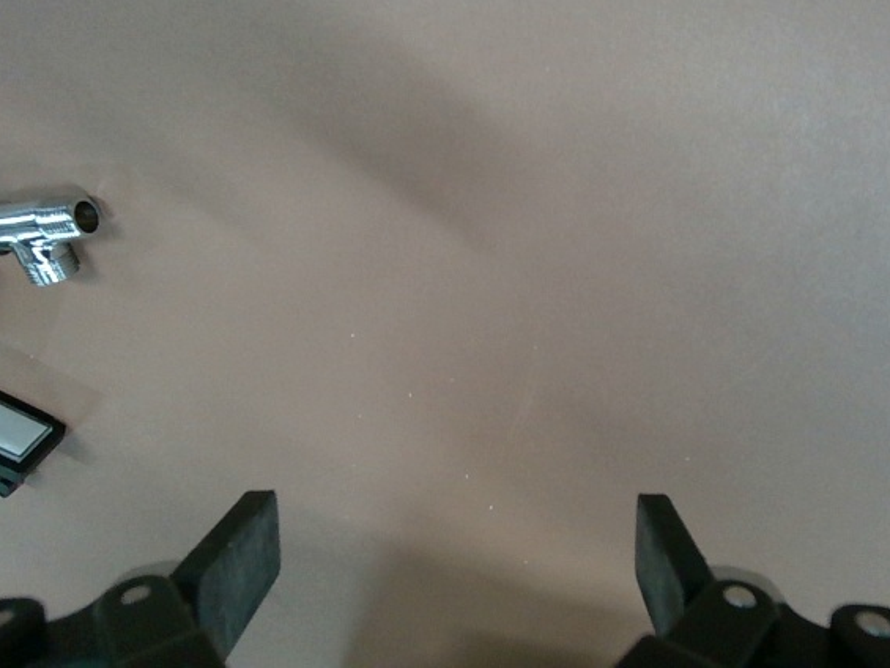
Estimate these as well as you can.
Determine how far the end effector tips are from the chrome fitting seen at (x=44, y=224).
A: 22.7 cm
B: 110.7 cm
C: 38.5 cm
D: 65.3 cm
=> A
